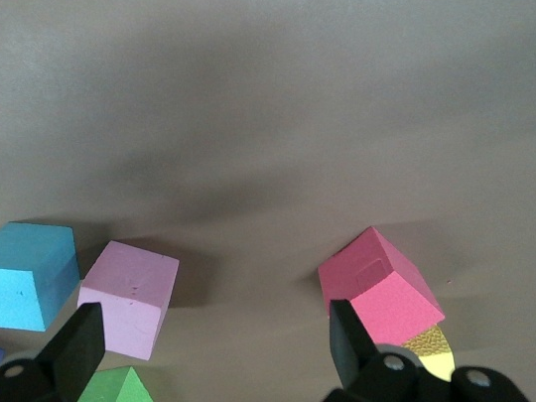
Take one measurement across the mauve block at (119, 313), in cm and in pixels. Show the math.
True size ≈ 8.2 cm
Endpoints: (109, 350), (138, 248)
Size in pixels = √((138 − 109)² + (350 − 248)²) = 106 px
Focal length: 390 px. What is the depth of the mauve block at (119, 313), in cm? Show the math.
Depth = focal length × true size / size in pixels = 390 × 8.2 / 106 = 30.2 cm
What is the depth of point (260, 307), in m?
0.353
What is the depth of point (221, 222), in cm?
32.0
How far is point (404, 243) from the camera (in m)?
0.316
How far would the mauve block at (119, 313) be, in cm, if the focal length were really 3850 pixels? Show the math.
Depth = focal length × true size / size in pixels = 3850 × 8.2 / 106 = 297.8 cm
